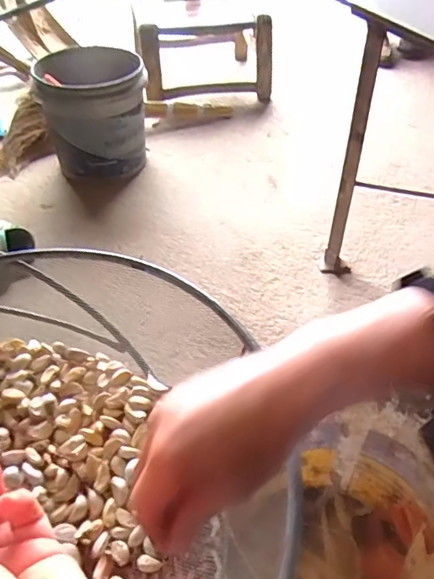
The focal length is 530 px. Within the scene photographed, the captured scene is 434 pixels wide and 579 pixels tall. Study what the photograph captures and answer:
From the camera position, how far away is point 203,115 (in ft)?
5.223

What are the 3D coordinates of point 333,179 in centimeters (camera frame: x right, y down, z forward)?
(27.8, -26.4, 123.4)

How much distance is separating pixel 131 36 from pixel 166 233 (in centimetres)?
91.3

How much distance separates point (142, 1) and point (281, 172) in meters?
0.795

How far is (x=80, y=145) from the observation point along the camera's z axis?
1273 millimetres

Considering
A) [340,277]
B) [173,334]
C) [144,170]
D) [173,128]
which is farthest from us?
[173,128]

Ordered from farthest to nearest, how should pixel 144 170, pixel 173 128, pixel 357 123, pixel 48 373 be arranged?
pixel 173 128, pixel 144 170, pixel 357 123, pixel 48 373

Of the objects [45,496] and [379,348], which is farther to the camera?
[45,496]

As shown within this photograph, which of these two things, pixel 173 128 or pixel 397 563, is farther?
pixel 173 128

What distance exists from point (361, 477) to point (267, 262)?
0.556 metres

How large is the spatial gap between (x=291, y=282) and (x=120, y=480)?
0.728 metres

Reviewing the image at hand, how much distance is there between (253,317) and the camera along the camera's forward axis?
1.058 m

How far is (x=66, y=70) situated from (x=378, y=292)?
2.982ft

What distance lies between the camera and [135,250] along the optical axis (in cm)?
118.4

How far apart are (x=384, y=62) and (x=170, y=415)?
74.71 inches

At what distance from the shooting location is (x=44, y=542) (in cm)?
27.7

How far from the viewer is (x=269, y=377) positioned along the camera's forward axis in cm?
27.0

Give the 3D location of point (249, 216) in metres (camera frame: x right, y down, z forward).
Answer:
(0.080, -0.179, 1.269)

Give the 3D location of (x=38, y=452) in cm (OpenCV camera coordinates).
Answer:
(-15.7, 14.3, 47.9)

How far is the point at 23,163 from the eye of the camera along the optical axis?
4.637ft

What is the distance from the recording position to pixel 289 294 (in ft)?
3.619

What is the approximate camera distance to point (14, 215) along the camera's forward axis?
125.9 centimetres
